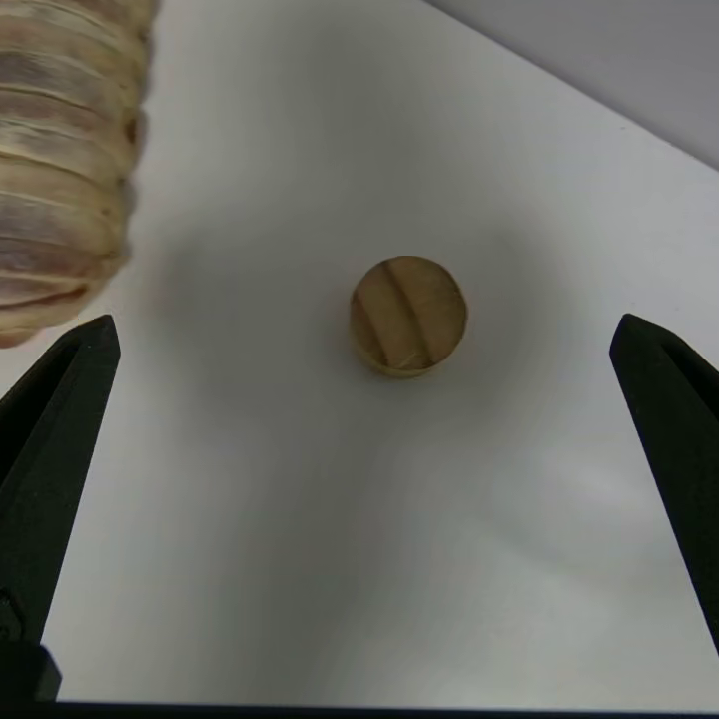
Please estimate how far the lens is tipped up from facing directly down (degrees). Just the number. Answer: 7
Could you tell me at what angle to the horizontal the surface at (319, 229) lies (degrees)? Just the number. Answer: 0
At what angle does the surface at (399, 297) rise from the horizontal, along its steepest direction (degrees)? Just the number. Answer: 3
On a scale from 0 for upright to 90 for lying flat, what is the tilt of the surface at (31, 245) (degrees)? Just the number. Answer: 64
